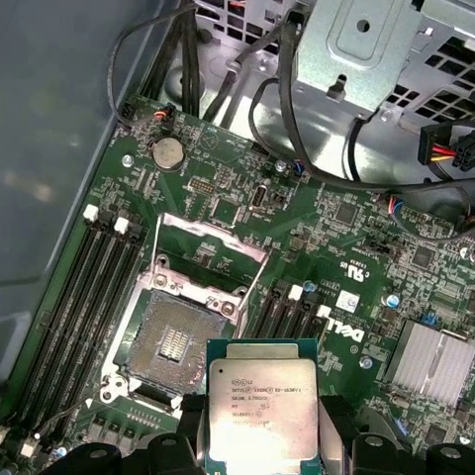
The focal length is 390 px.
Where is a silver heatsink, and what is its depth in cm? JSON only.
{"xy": [429, 365], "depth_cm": 24.5}
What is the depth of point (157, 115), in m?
0.241
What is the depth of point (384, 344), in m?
0.256
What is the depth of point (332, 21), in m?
0.179
